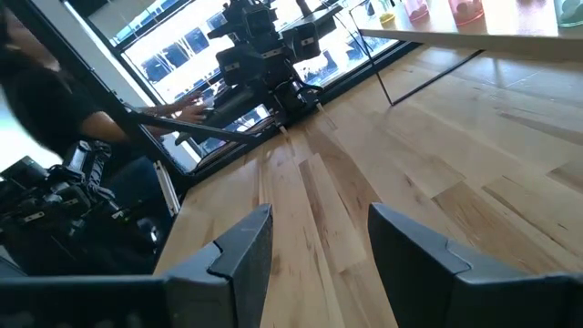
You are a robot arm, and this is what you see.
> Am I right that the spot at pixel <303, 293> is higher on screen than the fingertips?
no
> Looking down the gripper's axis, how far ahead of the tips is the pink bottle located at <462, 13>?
about 0.205 metres
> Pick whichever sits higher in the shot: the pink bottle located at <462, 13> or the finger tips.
the pink bottle located at <462, 13>
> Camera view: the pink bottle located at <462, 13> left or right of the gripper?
right
